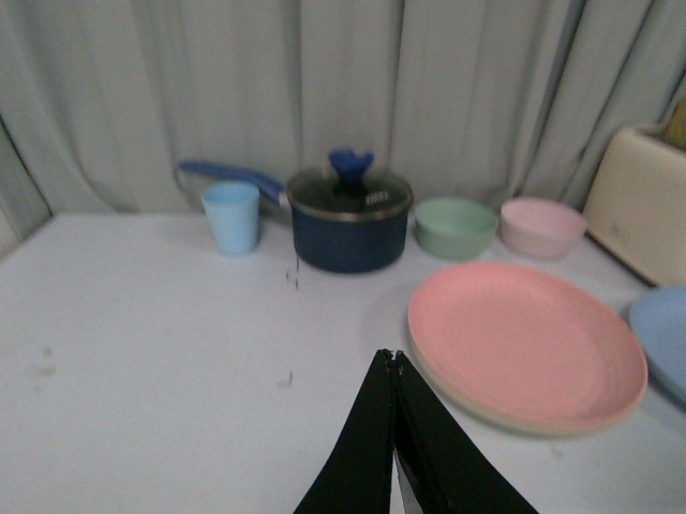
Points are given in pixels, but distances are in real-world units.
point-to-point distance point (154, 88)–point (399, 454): 23.6 inches
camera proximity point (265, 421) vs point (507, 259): Point (265, 421)
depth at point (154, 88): 21.8 inches
